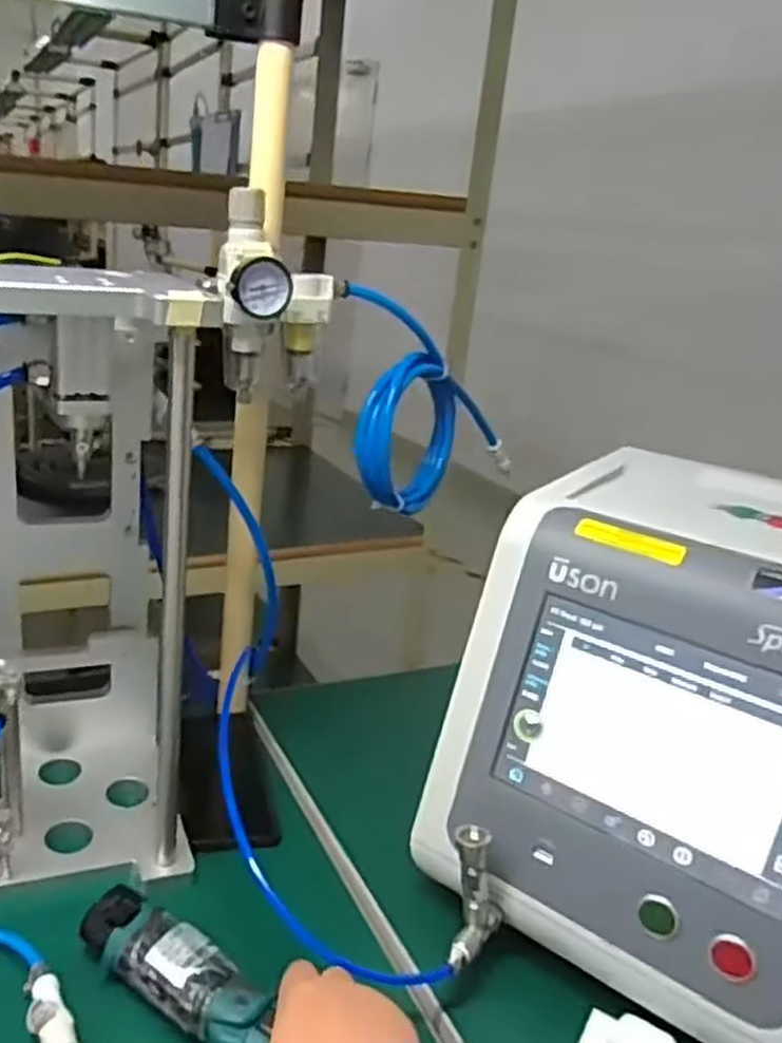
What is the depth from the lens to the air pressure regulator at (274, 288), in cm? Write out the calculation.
Opposite edges: (232, 188), (254, 387)
Real span across the line of sight ≈ 14.7 cm
Apparent span = √((254 - 232)² + (387 - 188)²) = 200 px
Focal length ≈ 810 px
Depth = focal length · real span / apparent span = 810 · 14.7 / 200 = 59.5 cm
